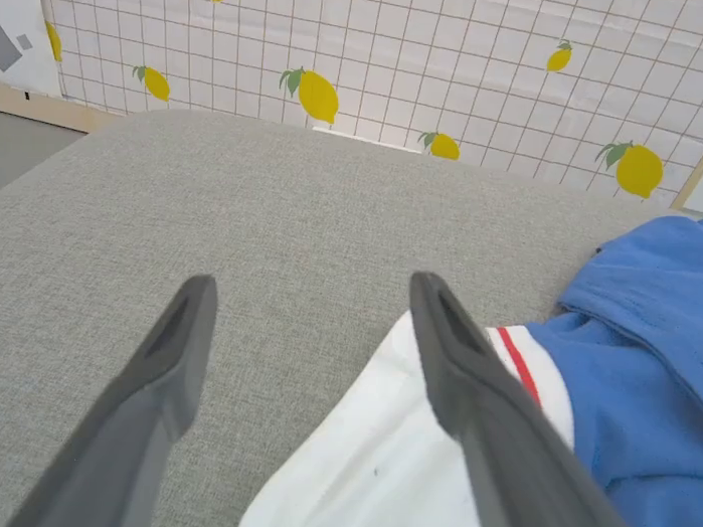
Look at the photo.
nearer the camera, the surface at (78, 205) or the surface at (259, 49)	The surface at (78, 205).
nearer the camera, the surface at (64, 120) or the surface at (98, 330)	The surface at (98, 330).
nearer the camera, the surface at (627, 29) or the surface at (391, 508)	The surface at (391, 508).
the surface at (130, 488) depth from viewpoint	6.2 cm.
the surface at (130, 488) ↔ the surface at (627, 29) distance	91.3 cm.
